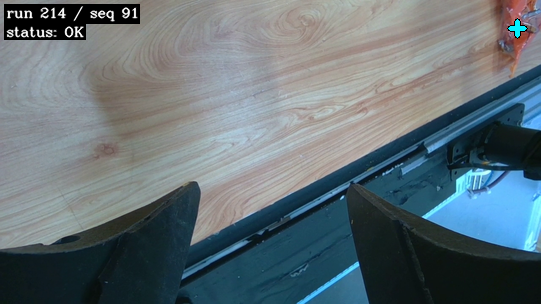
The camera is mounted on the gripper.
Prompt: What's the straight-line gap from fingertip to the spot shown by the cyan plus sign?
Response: The separation between the fingertips and the spot shown by the cyan plus sign measures 45.0 cm.

